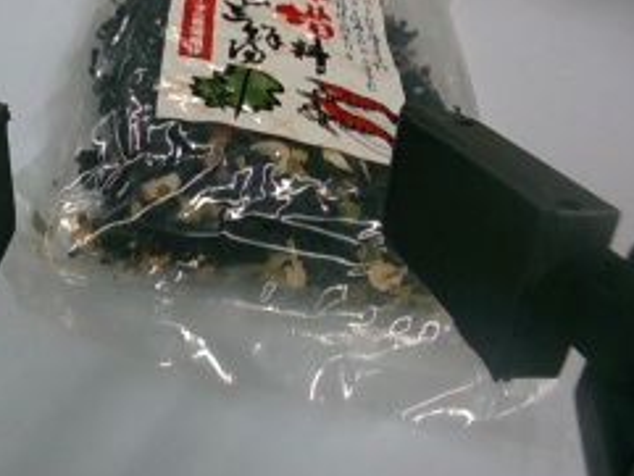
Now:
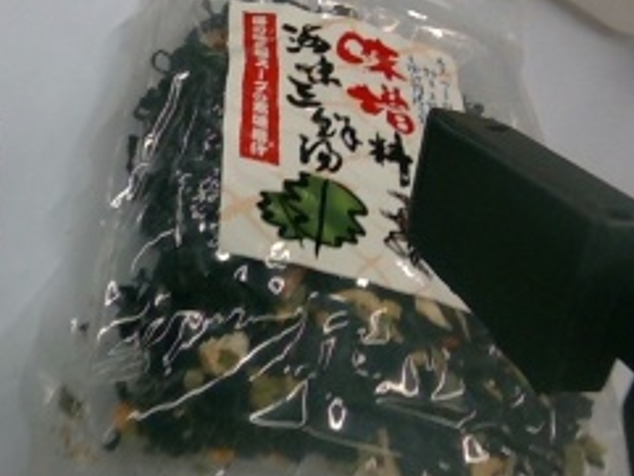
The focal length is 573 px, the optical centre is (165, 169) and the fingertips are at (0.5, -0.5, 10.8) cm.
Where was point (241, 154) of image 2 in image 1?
[179, 54]
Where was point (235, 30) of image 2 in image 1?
out of view
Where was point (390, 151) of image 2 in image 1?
[309, 50]
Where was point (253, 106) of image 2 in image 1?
[192, 21]
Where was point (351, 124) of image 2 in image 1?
[276, 32]
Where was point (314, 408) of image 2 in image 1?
[232, 223]
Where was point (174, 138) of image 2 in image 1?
[125, 46]
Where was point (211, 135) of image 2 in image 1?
[155, 42]
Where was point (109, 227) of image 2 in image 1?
[75, 111]
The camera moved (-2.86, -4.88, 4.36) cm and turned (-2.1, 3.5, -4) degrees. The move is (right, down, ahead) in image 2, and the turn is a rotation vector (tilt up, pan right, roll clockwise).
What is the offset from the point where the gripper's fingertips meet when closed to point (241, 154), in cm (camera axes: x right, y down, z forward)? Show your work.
Same point in image 1: (179, 54)
Lens distortion: small
Corrected for the turn = (179, 54) rotated by (2.1, -3.5, 4) degrees = (153, 32)
Parallax in y = 32 - 154 = -122 px
Pixels from centre = 32 - 169 = -137 px
Depth = (focal length · move down - pixels from centre · move ahead) / parallax = (573 · (-4.88) - (-137) · 4.36) / (-122) = (-2796.24 - (-597.32)) / (-122) = -2198.92 / (-122) = 18.0 cm
Right of the camera = (x - centre x) · depth / focal length = (241 - 165) · 18.0 / 573 = 2.4 cm
Down from the camera = (y - centre y) · depth / focal length = (154 - 169) · 18.0 / 573 = -0.5 cm
Offset = (right, down, depth) - fingertips = (2.4, -0.5, 18.0) - (0.5, -0.5, 10.8) = (1.9, 0.0, 7.2) cm
Between the fingers? no
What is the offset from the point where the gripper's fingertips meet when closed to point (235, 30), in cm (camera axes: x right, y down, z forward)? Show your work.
Same point in image 1: out of view, so can't triangulate
Depth ≈ 21.6 cm
Right of the camera = (x - centre x) · depth / focal length = (235 - 165) · 21.6 / 573 = 2.6 cm
Down from the camera = (y - centre y) · depth / focal length = (30 - 169) · 21.6 / 573 = -5.2 cm
Offset = (right, down, depth) - fingertips = (2.6, -5.2, 21.6) - (0.5, -0.5, 10.8) = (2.1, -4.7, 10.8) cm
Between the fingers? no
